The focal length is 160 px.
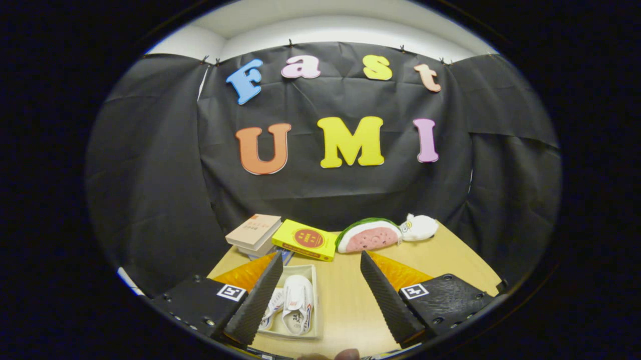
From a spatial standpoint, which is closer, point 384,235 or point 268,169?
point 384,235

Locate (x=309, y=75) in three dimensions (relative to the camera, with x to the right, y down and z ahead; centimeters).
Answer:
(-8.9, -70.6, 71.8)

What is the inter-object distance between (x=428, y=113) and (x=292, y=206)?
1.066 meters

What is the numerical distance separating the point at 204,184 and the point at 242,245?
580 millimetres

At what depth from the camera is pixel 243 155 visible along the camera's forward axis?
83.5 cm

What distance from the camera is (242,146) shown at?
823 millimetres

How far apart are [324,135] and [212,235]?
3.326 ft

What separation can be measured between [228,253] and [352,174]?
81.9cm

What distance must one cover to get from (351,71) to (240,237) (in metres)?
1.156

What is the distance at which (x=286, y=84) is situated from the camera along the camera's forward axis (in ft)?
2.418

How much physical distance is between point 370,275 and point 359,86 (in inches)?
38.02

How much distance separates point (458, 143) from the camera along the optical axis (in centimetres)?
80.0

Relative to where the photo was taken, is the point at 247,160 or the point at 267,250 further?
the point at 247,160

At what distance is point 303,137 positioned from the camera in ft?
2.688

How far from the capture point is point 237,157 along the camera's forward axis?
84.3cm

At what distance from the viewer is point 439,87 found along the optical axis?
708 mm

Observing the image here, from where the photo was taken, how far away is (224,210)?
91.0 centimetres

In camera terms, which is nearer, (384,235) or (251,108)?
(384,235)

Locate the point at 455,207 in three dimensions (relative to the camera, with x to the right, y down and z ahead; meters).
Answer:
(0.987, 0.217, 0.902)

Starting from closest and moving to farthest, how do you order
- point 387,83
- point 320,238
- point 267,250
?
1. point 267,250
2. point 320,238
3. point 387,83

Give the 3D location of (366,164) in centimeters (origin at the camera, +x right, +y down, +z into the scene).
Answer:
(22.1, -11.1, 84.7)

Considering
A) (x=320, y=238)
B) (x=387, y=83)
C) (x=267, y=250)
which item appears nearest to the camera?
(x=267, y=250)

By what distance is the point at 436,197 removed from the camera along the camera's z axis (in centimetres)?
89.1
